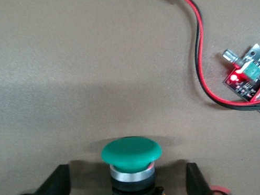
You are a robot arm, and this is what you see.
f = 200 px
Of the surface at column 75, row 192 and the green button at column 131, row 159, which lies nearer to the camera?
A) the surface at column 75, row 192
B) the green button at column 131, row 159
B
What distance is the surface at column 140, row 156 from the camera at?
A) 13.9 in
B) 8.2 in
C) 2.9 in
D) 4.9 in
D
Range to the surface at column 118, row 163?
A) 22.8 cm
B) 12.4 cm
B
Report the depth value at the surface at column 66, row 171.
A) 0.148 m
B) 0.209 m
A
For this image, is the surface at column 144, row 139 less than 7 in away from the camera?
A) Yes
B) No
A
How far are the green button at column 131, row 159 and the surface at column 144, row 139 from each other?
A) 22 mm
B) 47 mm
A
